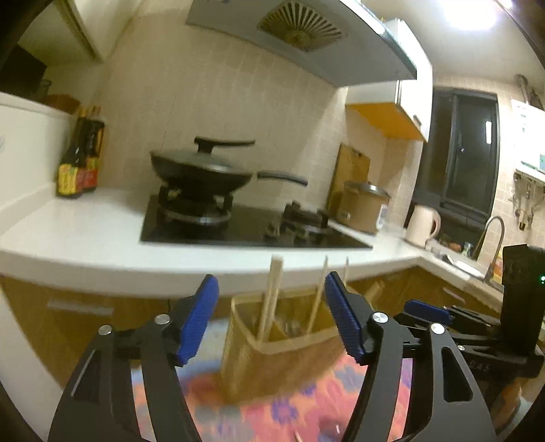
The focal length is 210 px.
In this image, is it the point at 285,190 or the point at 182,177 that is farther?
the point at 285,190

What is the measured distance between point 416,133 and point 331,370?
136.9cm

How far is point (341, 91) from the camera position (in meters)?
1.006

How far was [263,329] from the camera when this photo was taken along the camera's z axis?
21.1cm

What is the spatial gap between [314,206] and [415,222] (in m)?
0.629

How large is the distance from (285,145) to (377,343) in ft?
3.279

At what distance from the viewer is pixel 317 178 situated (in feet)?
3.708

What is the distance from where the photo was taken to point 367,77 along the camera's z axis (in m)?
0.752

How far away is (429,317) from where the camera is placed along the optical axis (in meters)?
0.162

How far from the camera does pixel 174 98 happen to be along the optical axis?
0.648 m

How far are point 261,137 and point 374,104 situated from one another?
25.71 inches

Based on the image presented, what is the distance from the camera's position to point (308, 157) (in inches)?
41.36

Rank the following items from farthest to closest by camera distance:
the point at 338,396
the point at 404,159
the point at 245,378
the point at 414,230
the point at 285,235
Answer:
the point at 404,159, the point at 414,230, the point at 285,235, the point at 338,396, the point at 245,378

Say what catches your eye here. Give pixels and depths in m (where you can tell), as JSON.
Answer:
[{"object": "woven utensil basket", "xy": [245, 354], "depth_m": 0.162}, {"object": "white counter", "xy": [85, 231]}, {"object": "lidded wok", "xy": [201, 169], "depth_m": 0.440}, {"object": "sink tap", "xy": [500, 241]}, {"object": "kettle", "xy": [422, 225], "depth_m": 0.985}]

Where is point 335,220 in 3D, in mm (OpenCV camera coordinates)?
(340, -27, 1098)

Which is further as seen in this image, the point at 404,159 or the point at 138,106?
the point at 404,159

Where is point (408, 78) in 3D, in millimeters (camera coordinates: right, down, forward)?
(600, -649, 594)

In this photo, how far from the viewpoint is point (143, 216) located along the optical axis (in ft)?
1.478
